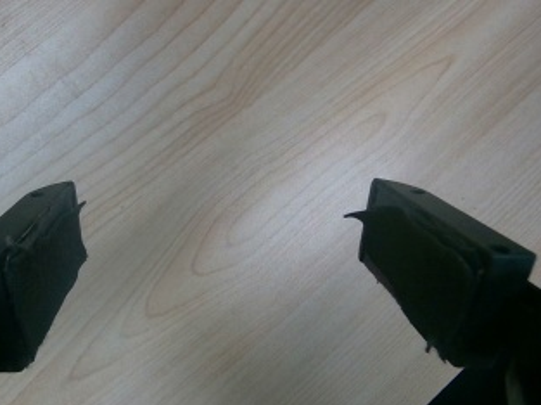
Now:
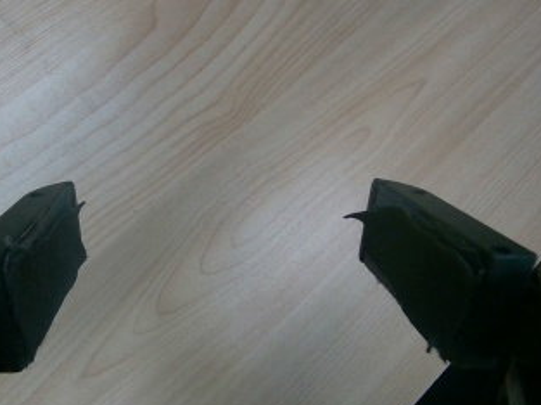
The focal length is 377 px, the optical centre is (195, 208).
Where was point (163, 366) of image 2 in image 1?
[152, 369]
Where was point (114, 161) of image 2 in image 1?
[100, 153]
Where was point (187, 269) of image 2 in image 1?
[178, 269]
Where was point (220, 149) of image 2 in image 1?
[216, 139]
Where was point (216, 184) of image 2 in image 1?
[212, 177]
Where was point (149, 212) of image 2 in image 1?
[138, 208]
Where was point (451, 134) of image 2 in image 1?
[481, 119]
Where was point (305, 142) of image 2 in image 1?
[311, 130]
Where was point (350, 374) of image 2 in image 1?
[350, 381]
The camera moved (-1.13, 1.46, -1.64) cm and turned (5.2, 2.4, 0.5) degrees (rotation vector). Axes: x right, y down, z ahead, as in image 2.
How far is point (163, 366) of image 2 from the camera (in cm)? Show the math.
Same point in image 1: (152, 369)
Lens distortion: small
With the camera's turn undone = (152, 369) rotated by (-5.2, -2.4, -0.5) degrees = (135, 413)
Disparity in y = 413 − 366 = 47 px
Pixels from centre = 413 − 208 = 205 px
Depth = (focal length × move down − pixels from centre × move ahead) / disparity = (377 × 1.46 − 205 × (-1.64)) / 47 = (550.42 − (-336.2)) / 47 = 886.62 / 47 = 18.9 cm
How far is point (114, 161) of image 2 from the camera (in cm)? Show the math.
Same point in image 1: (100, 153)
Lens distortion: small
With the camera's turn undone = (100, 153) rotated by (-5.2, -2.4, -0.5) degrees = (84, 188)
Disparity in x = 84 − 114 = -30 px
Pixels from centre = 84 − 195 = -111 px
Depth = (focal length × move right − pixels from centre × move ahead) / disparity = (377 × (-1.13) − (-111) × (-1.64)) / (-30) = (-426.01 − 182.04) / (-30) = -608.05 / (-30) = 20.3 cm
